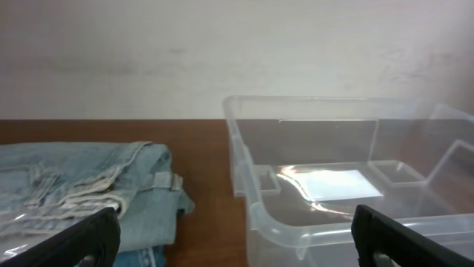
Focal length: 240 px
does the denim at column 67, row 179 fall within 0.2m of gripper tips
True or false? False.
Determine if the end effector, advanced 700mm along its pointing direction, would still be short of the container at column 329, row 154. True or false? False.
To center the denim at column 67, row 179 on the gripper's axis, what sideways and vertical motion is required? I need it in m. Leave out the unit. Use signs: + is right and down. [-0.180, 0.081]
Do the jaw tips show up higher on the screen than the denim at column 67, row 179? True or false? False.
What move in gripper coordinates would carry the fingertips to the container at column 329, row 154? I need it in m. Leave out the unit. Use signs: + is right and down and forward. [0.175, 0.165, 0.324]
